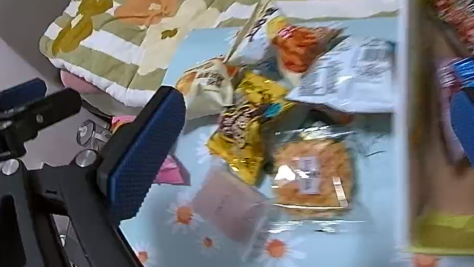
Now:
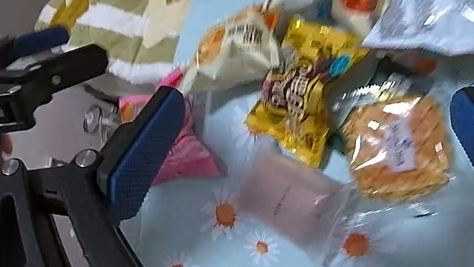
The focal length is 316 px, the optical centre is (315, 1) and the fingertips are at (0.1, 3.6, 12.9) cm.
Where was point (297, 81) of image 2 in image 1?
[241, 119]
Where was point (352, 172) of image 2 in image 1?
[273, 190]
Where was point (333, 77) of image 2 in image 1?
[267, 118]
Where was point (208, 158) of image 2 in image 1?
[174, 169]
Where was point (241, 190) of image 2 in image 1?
[197, 196]
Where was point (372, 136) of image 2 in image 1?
[289, 165]
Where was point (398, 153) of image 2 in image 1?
[307, 180]
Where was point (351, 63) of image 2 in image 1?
[282, 109]
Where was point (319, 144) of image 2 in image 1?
[254, 167]
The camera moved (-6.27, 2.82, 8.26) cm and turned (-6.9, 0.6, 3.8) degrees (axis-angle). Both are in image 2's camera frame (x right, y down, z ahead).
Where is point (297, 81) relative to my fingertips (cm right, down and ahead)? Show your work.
Same point in image 1: (241, 119)
Lens distortion: too large to triangulate
Depth by eye ~ 25.7 cm
Right of the camera ~ -1.5 cm
Down from the camera ~ 6.7 cm
Offset = (right, down, depth) - fingertips = (-1.5, 6.7, 25.7) - (0.1, 3.6, 12.9) = (-1.6, 3.1, 12.8) cm
Between the fingers? no
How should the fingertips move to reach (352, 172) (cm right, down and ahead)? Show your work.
Same point in image 1: (273, 190)
Lens distortion: too large to triangulate
Depth by eye ~ 22.0 cm
Right of the camera ~ 2.8 cm
Down from the camera ~ 13.3 cm
Offset = (right, down, depth) - fingertips = (2.8, 13.3, 22.0) - (0.1, 3.6, 12.9) = (2.7, 9.7, 9.1) cm
Between the fingers? no
